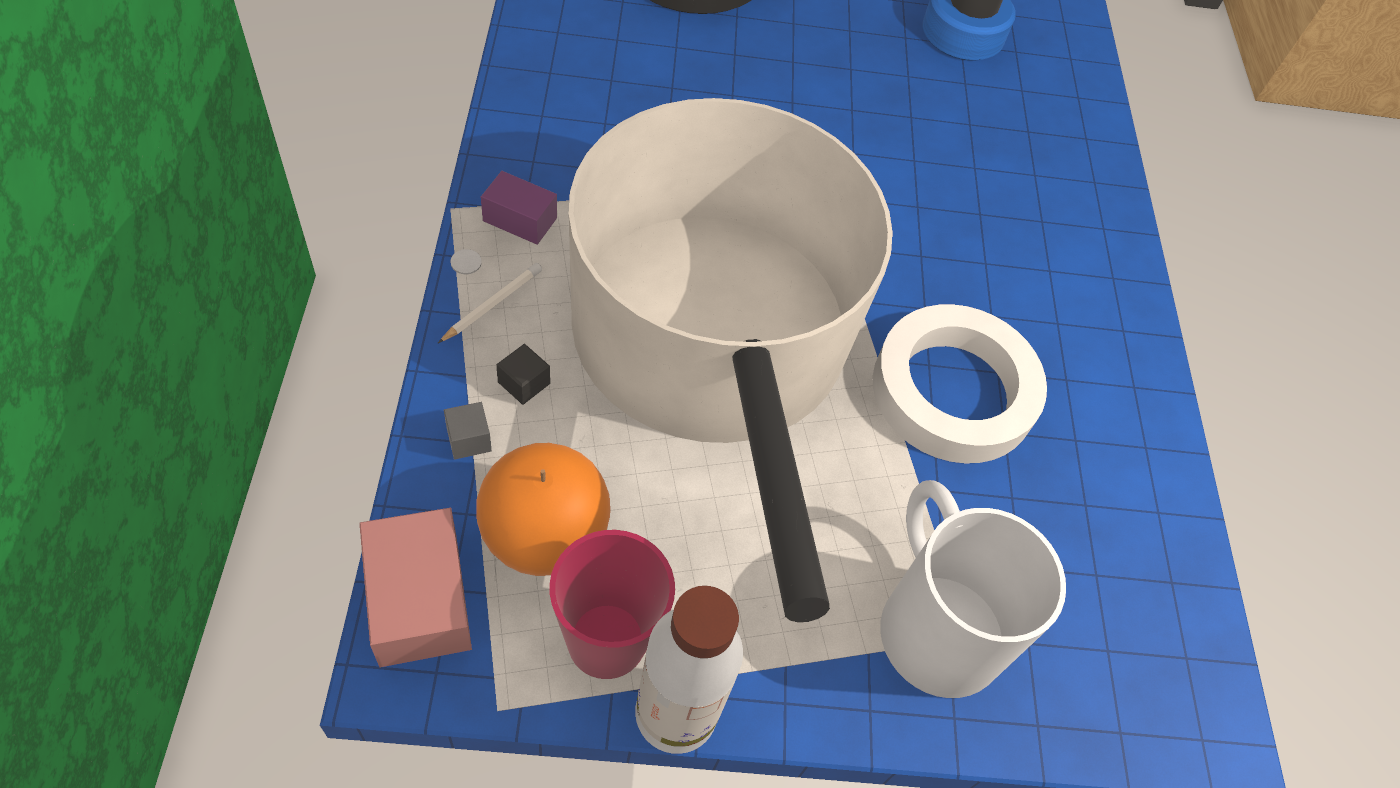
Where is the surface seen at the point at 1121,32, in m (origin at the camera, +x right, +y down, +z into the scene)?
(0.849, -0.728, 2.196)

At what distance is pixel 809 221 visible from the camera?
776 mm

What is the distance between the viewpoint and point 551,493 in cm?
60.3

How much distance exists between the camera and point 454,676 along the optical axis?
2.015ft

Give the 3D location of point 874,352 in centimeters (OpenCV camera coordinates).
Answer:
(12.3, -2.9, 76.7)

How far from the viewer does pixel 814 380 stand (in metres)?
0.684

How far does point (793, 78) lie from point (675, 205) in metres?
0.197

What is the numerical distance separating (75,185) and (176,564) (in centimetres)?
48.6

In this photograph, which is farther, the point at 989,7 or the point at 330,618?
the point at 330,618

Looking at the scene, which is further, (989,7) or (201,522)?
(201,522)

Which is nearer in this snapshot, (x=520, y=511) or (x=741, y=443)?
(x=520, y=511)

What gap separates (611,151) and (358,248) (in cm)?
110.0

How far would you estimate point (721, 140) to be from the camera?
749 millimetres

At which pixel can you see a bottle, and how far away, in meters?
[689,670], 0.506 meters

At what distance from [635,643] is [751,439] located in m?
0.122

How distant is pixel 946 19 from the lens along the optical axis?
92.5 cm

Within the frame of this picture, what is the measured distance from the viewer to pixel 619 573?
0.613 m

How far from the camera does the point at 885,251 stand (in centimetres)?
66.9
